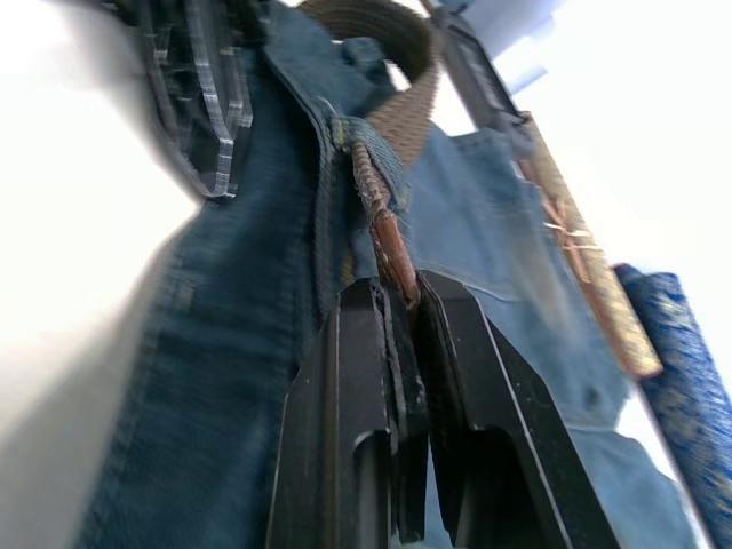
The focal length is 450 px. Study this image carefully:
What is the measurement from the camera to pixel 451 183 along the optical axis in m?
0.352

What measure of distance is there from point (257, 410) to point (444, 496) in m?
0.073

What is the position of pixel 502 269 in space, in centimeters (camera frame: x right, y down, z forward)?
(10.7, -0.1, 35.4)

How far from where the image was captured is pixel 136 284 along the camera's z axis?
0.416 ft

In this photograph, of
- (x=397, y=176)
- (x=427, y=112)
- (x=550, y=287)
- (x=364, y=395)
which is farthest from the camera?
(x=550, y=287)

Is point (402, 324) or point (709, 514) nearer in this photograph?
point (402, 324)

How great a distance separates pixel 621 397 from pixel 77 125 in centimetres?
49.0

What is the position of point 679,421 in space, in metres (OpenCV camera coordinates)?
(0.362, 0.174, 0.514)

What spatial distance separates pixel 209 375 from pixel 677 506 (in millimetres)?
461

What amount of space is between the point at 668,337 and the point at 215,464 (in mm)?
581

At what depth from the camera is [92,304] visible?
11.5 cm

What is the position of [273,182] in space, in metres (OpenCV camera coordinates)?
(-0.035, -0.033, 0.167)

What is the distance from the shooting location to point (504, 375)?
2.52 inches

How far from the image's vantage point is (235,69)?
169 mm

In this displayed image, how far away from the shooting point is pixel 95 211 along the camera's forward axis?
127 millimetres

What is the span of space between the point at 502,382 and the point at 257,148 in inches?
5.55

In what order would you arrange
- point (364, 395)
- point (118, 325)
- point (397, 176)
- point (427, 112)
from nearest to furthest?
point (364, 395)
point (118, 325)
point (397, 176)
point (427, 112)

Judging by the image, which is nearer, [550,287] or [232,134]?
[232,134]

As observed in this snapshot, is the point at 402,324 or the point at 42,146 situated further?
the point at 42,146

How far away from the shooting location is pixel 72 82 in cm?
14.0

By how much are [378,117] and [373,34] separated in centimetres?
9.1

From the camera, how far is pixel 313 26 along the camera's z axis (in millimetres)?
215

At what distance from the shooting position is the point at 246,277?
145 mm
